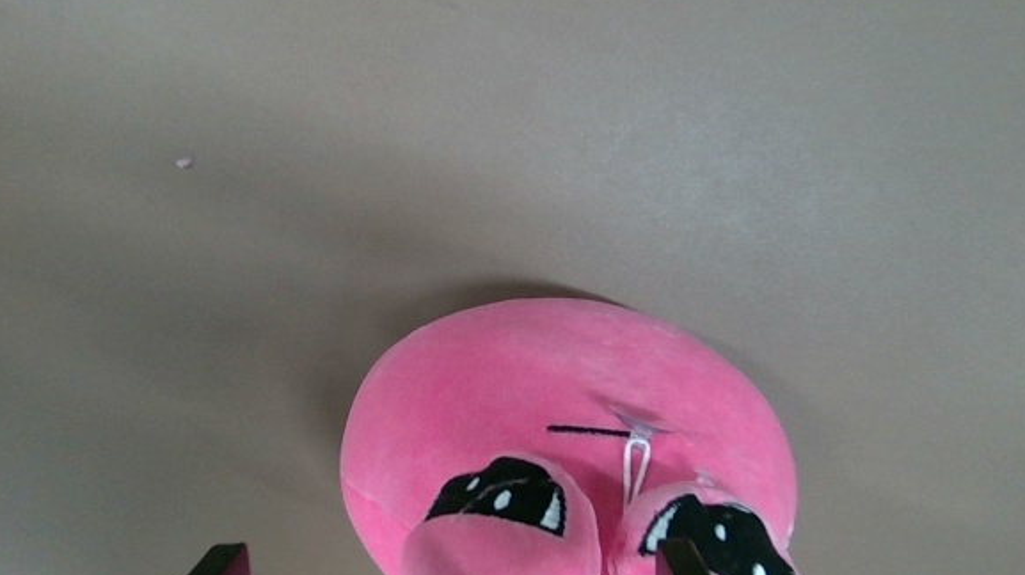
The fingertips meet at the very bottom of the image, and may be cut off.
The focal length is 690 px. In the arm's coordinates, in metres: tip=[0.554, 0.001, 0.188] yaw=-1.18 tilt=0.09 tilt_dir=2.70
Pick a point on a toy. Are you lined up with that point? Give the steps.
Toy: pixel (533, 439)
Where the gripper would land: (461, 521)
Offset right in the image: about 0.019 m
Offset up in the image: about 0.006 m
Image right, in the arm's axes = (cos(yaw), sin(yaw)) = (cos(-1.18), sin(-1.18)) = (0.381, -0.925)
Image up, in the arm's axes = (-sin(yaw), cos(yaw)) = (0.925, 0.381)
Move = offset right * image right + offset up * image up = 0.019 * (0.381, -0.925) + 0.006 * (0.925, 0.381) = (0.013, -0.015) m
Target = tip + move = (0.554, 0.001) + (0.013, -0.015) = (0.567, -0.014) m
Distance to move = sqrt(0.013^2 + (-0.015)^2) = 0.01985 m
Lined up (within 0.02 m)? 0.01985 < 0.02, so yes
